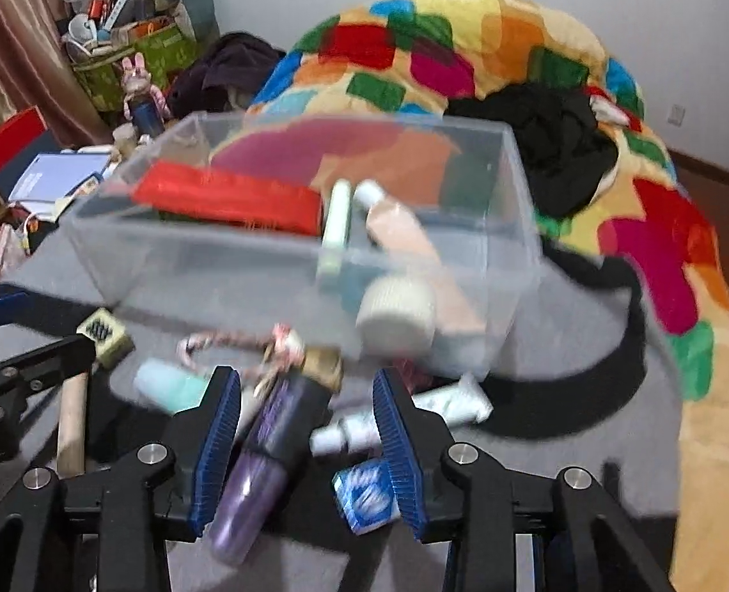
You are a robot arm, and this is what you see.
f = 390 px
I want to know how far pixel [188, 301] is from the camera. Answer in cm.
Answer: Somewhere near 21.3 cm.
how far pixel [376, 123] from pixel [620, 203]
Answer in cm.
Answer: My estimate is 41.0 cm.
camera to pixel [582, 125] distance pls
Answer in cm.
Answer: 55.6 cm, roughly.
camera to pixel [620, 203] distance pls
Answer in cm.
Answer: Its depth is about 46.6 cm.
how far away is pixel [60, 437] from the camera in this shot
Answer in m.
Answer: Somewhere near 0.149 m.
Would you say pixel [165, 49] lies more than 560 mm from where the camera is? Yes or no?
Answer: yes
